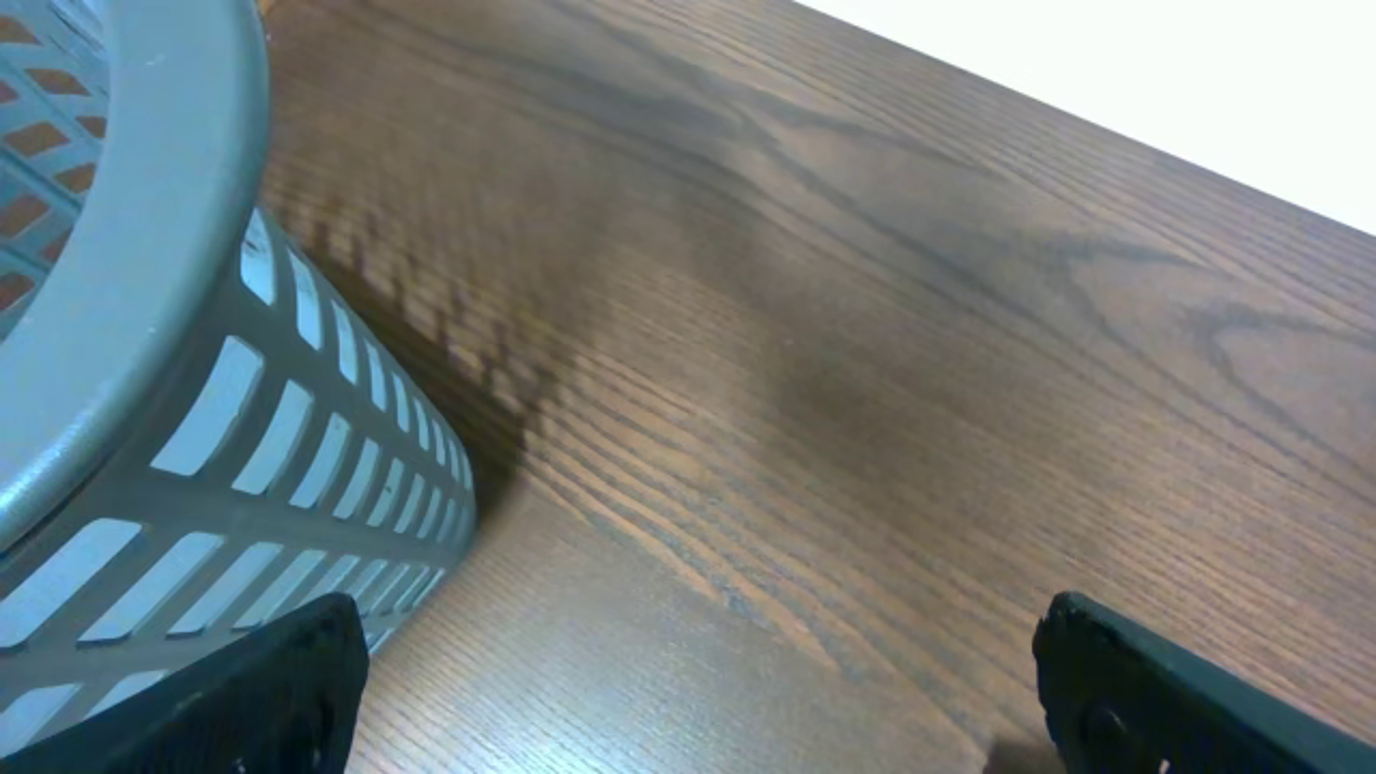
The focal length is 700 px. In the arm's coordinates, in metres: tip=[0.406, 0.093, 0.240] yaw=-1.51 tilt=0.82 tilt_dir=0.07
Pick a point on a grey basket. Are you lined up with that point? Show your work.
Grey basket: pixel (237, 480)
Where the gripper would land if lowered straight down: (692, 646)
Gap right in the picture ≈ -0.096 m
Gap up in the picture ≈ 0.031 m
Picture right, in the arm's axes = (cos(yaw), sin(yaw)) = (cos(-1.51), sin(-1.51)) = (0.061, -0.998)
Picture up, in the arm's axes = (-sin(yaw), cos(yaw)) = (0.998, 0.061)
Move = gap right × picture right + gap up × picture up = -0.096 × (0.061, -0.998) + 0.031 × (0.998, 0.061) = (0.025, 0.098) m
Goal = tip + move = (0.406, 0.093) + (0.025, 0.098) = (0.431, 0.191) m
Length of the move = √(0.025² + 0.098²) = 0.101 m
Lined up (within 0.02 m)? 0.101 ≥ 0.02, so no
